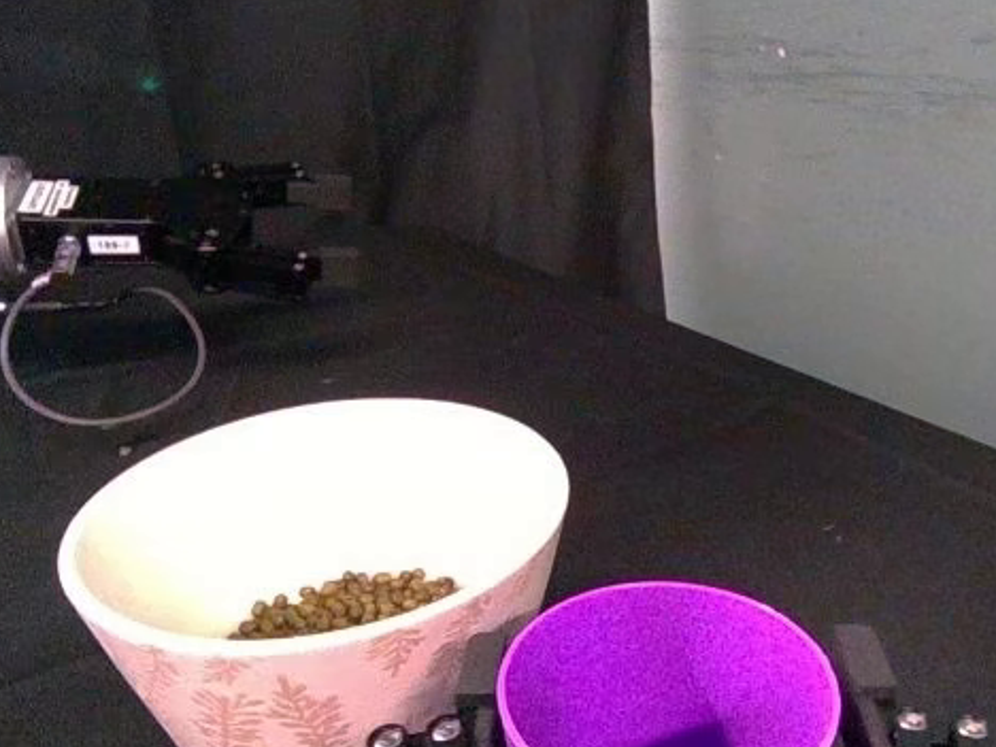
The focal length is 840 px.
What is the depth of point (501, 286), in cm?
69.2
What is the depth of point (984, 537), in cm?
35.3
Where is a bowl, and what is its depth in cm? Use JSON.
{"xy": [269, 503], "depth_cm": 28.1}
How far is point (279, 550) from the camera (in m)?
0.285
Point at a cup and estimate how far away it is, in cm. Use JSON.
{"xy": [667, 705], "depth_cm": 16.1}
